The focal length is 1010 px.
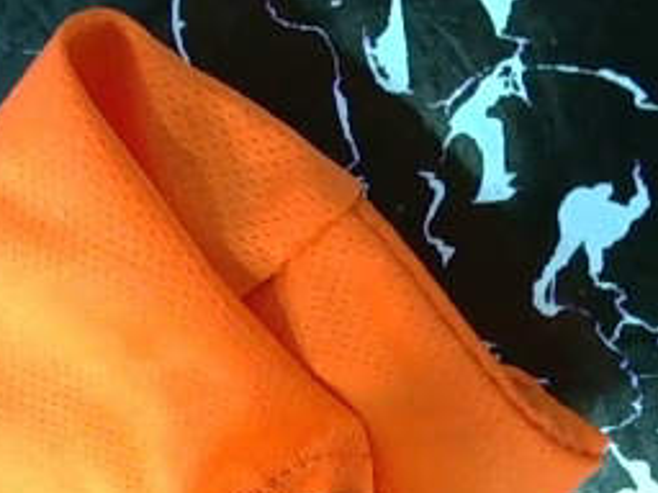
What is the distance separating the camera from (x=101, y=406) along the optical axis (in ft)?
0.49

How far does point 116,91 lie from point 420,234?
0.148 feet

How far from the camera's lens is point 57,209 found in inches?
5.32

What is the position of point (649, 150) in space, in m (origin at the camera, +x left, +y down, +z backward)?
(-0.041, -0.012, -0.130)

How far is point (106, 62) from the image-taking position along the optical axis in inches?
5.22

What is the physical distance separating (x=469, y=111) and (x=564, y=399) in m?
0.04

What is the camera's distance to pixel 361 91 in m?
0.14

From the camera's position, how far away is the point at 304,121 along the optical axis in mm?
143

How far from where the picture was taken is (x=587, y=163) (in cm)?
13.3

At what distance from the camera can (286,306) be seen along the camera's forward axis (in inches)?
5.54

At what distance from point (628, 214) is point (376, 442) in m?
0.05

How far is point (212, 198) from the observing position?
13.6 centimetres

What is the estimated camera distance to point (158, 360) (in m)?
0.14

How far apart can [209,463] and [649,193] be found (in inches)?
2.88

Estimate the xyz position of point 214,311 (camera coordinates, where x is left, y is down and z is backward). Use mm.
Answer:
(15, 9, -137)

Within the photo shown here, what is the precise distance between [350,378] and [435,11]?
0.165 ft

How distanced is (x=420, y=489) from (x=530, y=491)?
1.6 cm

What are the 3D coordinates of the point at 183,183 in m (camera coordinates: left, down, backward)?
(0.019, -0.008, -0.136)
